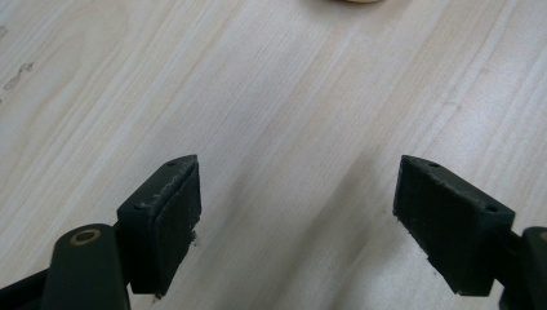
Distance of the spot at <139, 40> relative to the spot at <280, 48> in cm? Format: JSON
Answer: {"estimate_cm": 7.1}
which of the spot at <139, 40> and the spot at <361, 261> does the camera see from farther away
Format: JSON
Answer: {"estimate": "spot at <139, 40>"}
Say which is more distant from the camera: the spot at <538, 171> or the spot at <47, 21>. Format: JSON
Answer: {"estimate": "spot at <47, 21>"}
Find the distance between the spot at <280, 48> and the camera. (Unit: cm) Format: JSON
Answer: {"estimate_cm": 13.3}
